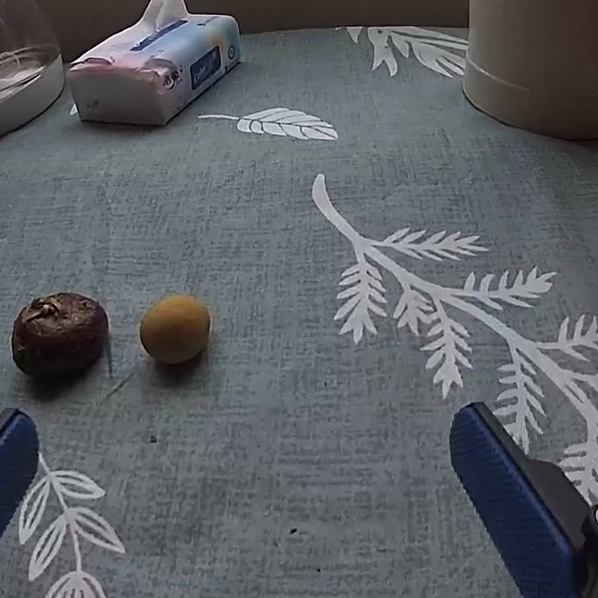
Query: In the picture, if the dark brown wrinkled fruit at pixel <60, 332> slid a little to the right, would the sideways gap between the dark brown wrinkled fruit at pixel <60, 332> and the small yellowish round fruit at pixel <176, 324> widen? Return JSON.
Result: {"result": "no"}
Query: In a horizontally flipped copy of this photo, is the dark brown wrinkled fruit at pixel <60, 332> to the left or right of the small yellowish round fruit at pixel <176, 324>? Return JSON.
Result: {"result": "right"}
